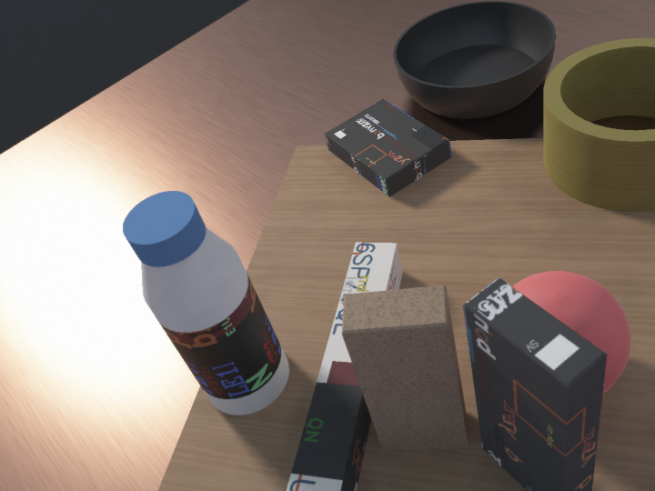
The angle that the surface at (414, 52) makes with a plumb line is 18 deg.
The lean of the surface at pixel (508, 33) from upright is 24 deg.
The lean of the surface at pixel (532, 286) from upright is 64 deg.
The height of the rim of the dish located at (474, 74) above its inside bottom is 0.029 m.
